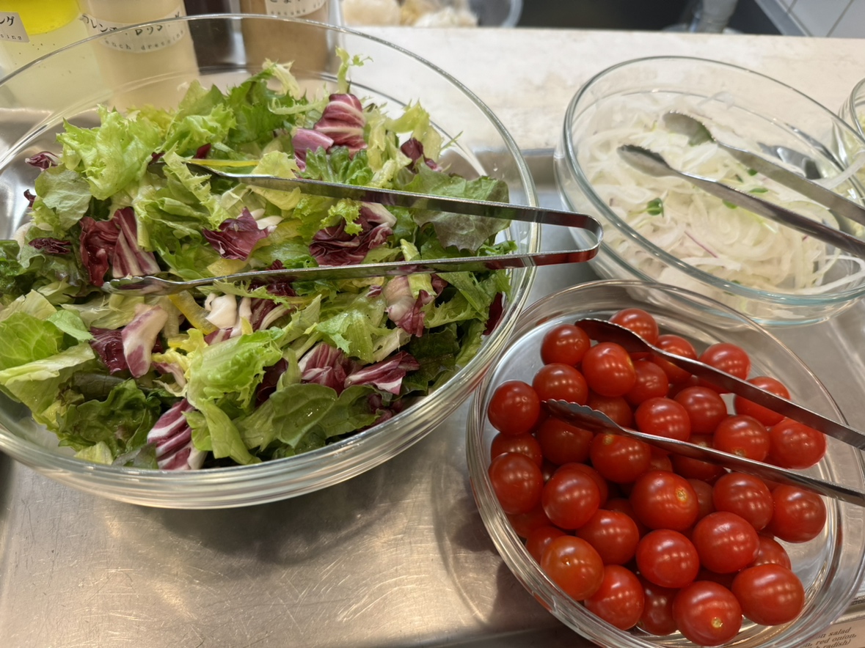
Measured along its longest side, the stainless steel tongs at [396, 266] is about 19.5 cm.
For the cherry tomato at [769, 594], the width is 2.3 cm.
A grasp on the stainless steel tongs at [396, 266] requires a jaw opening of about 3.3 cm.
